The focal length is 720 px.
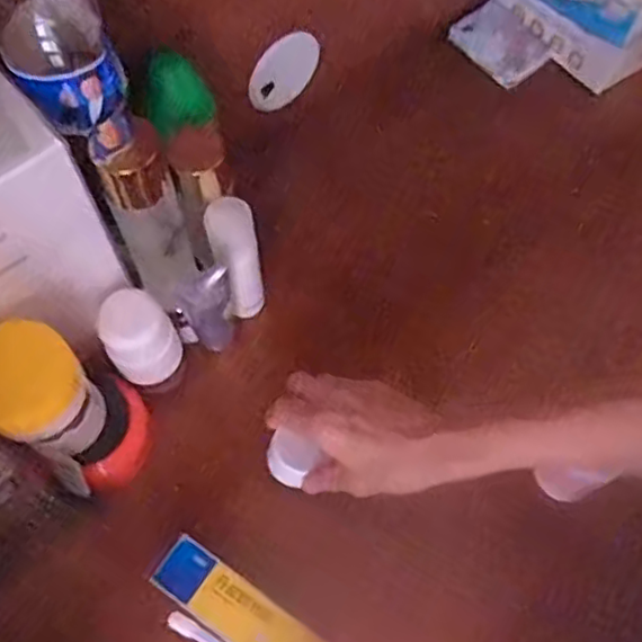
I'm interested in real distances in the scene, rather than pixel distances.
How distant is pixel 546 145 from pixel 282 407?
0.417 metres

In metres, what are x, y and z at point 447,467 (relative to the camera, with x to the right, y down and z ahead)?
(0.075, 0.087, 0.428)

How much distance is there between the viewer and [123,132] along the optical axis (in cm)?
45.7

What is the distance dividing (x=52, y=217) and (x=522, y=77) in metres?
0.510

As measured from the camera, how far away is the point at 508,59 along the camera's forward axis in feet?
2.419

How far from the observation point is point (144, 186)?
0.454 metres

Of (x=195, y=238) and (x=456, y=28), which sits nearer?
(x=195, y=238)

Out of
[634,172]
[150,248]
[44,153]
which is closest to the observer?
[44,153]

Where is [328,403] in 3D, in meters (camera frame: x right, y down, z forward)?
(0.005, 0.055, 0.479)

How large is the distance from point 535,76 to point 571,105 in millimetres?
46

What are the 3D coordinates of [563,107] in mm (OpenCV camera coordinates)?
(239, -210, 724)

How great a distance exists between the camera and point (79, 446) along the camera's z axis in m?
0.478

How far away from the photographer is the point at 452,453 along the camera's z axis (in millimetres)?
428

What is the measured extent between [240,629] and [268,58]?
0.453 m

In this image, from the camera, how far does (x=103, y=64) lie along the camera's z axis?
40.7cm

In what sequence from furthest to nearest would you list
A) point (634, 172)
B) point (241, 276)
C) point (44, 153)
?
point (634, 172) > point (241, 276) > point (44, 153)

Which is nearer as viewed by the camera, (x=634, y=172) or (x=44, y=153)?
(x=44, y=153)

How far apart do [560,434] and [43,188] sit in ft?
1.053

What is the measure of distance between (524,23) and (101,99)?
0.478m

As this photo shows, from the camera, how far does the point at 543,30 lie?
0.709m

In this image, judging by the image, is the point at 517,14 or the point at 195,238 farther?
the point at 517,14

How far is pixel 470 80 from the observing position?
73.2 cm

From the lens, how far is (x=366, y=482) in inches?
18.06
